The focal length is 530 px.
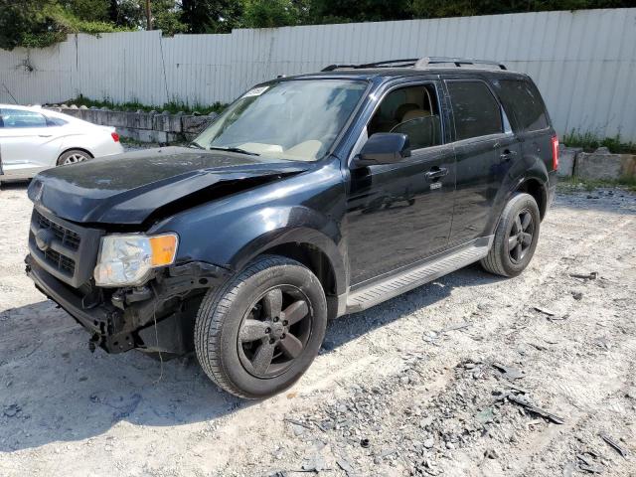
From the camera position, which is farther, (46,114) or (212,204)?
(46,114)

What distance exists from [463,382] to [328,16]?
14.9m

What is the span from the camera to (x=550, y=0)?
11188 millimetres

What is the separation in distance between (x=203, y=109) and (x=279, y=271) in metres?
12.9

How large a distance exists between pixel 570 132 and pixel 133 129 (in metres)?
11.1

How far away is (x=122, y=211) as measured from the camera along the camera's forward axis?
2.76m

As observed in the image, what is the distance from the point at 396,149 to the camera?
11.0 feet

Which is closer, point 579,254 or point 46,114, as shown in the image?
point 579,254

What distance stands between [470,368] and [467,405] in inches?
17.9

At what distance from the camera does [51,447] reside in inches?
110

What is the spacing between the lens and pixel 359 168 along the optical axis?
3514 mm

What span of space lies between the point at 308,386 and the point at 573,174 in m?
7.99

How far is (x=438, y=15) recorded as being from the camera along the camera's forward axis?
1246 centimetres

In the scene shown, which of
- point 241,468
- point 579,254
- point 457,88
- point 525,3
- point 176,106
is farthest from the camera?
point 176,106

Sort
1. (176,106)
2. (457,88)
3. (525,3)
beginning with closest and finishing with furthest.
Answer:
(457,88)
(525,3)
(176,106)

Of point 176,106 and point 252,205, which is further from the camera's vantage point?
point 176,106

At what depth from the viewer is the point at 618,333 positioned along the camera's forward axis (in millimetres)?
4066

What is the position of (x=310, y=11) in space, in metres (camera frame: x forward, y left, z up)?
(17.06, 0.24, 7.26)

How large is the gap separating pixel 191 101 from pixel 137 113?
1.59 metres

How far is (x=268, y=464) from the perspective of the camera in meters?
2.69

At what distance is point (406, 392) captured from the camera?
3301mm

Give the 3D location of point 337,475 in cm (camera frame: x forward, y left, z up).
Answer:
(260, -9, -116)

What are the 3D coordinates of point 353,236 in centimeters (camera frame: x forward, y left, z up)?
(352, -23, 2)
